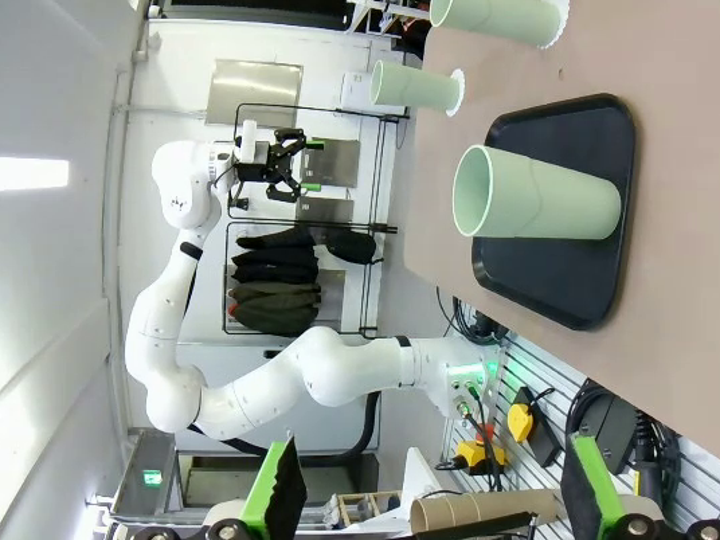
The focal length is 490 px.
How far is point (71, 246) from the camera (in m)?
3.050
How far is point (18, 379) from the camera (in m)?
2.245
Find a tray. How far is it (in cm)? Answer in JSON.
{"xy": [562, 278], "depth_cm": 57.3}
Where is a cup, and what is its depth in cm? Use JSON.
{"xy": [508, 196], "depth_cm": 41.5}
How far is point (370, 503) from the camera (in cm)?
340.6
